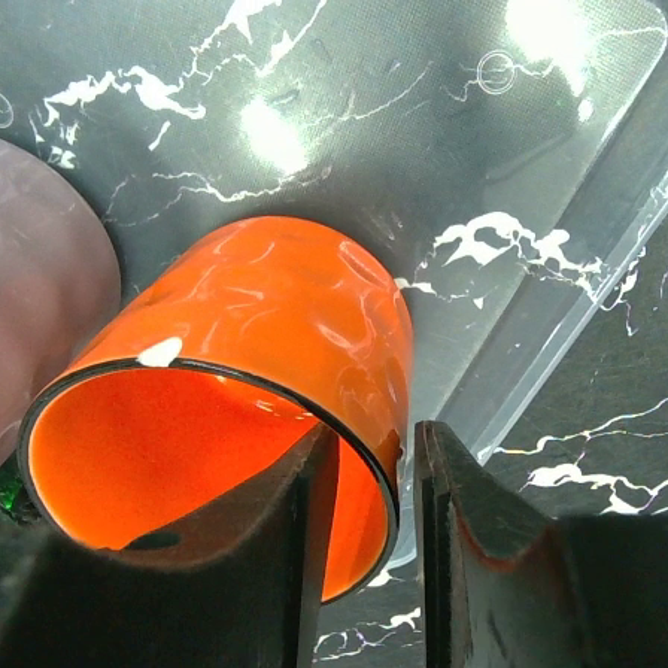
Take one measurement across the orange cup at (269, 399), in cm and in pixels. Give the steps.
Physical span: about 7.2 cm
Edge pixels: (81, 357), (404, 430)
Span in pixels = sqrt((404 - 81)^2 + (430 - 357)^2) = 331 px
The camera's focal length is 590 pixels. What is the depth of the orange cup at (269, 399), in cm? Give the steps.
Distance from the camera = focal length * physical span / span in pixels = 590 * 7.2 / 331 = 12.8 cm
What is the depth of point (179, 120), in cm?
17.3
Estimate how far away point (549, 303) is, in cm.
19.5
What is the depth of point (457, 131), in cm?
16.9
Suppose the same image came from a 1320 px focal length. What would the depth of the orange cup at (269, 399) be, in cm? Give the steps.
Distance from the camera = focal length * physical span / span in pixels = 1320 * 7.2 / 331 = 28.7 cm
